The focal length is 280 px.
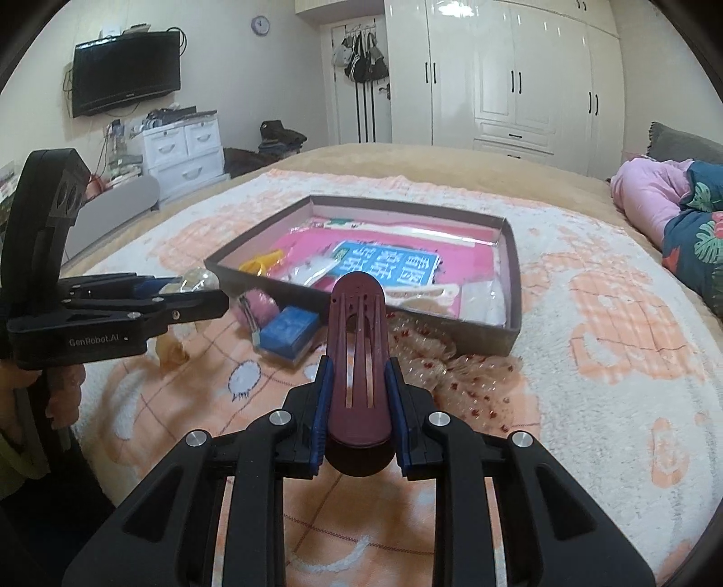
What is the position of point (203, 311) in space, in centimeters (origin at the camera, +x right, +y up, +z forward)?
(-9.0, -0.9, 14.4)

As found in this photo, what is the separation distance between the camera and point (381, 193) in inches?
20.56

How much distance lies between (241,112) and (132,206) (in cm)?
137.7

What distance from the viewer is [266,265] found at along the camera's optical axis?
29.1 centimetres

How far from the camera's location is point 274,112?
6.961 feet

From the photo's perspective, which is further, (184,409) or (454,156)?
(454,156)

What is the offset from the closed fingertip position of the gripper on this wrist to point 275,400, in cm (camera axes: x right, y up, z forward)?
(-5.5, -3.0, 3.6)

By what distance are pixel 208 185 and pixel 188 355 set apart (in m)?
1.578

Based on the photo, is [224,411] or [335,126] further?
[335,126]

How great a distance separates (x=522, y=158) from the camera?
6.445ft

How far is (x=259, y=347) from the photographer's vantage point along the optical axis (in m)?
0.191

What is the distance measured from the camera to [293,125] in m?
2.426

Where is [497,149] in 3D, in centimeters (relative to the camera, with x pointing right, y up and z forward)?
(125.8, 133.5, 202.9)

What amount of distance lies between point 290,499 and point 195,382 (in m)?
0.115

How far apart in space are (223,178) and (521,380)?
5.910 ft

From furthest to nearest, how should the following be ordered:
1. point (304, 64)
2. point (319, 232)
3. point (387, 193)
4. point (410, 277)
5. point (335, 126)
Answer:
point (335, 126), point (304, 64), point (387, 193), point (319, 232), point (410, 277)

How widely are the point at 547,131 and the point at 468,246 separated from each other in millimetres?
2501

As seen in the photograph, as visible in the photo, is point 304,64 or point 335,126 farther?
point 335,126

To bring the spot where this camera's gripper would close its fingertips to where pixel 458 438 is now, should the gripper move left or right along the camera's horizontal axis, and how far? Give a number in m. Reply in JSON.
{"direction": "right", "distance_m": 0.026}

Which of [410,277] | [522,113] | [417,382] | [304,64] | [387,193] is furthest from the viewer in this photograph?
[304,64]

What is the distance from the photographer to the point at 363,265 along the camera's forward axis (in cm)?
29.6

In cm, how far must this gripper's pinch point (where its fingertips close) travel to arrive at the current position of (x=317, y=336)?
8.8

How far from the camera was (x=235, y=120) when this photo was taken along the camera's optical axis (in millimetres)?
1762

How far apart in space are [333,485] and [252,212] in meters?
0.473

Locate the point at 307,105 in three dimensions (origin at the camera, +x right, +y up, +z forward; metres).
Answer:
(-0.566, 2.130, 2.524)

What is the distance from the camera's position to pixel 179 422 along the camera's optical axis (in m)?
0.144

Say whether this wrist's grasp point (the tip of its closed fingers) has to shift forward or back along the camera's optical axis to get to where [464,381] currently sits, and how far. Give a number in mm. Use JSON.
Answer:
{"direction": "forward", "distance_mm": 29}
